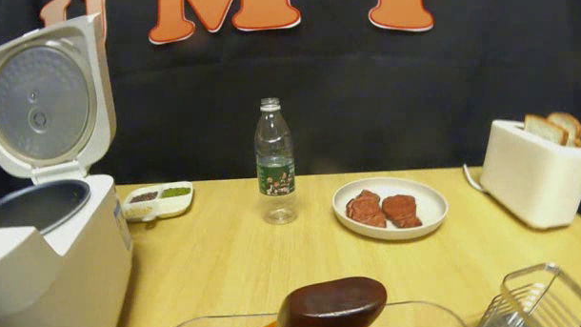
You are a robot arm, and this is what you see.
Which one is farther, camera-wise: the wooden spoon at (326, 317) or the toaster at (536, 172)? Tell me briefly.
My answer is the toaster.
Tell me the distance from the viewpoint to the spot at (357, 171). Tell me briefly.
Maybe 74.5 centimetres.
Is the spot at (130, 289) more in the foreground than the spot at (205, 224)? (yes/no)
Yes.
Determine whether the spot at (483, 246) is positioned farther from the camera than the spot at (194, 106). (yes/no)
No.
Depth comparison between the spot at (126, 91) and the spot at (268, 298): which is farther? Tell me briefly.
The farther one is the spot at (126, 91).
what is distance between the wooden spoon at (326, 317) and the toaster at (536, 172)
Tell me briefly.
Roughly 48.8 centimetres in a straight line.
